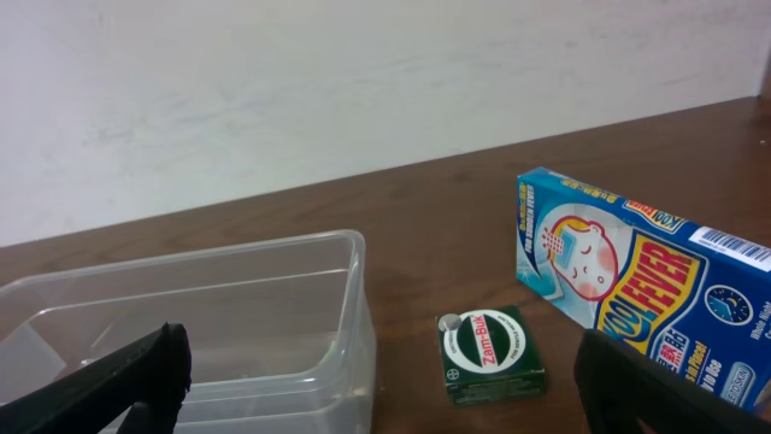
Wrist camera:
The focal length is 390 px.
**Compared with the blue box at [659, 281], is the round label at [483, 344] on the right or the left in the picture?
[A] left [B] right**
A

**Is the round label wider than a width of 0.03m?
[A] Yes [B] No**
A

